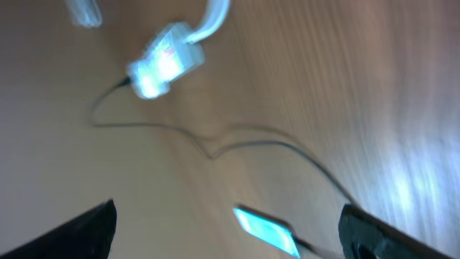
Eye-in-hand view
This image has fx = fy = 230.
- Question for the scene: gripper goes 0.5 metres ahead in its facing direction — is the phone at (270, 229) still beyond it? Return a boolean.
= false
- How far does the phone at (270, 229) sit to either side of the jaws in m? Just the number. Use signs: + is right.
= 0.078
- Find the gripper-frame vertical offset from the pointing axis to the phone at (270, 229). (in m) Just the number. Positive means up.
= -0.280
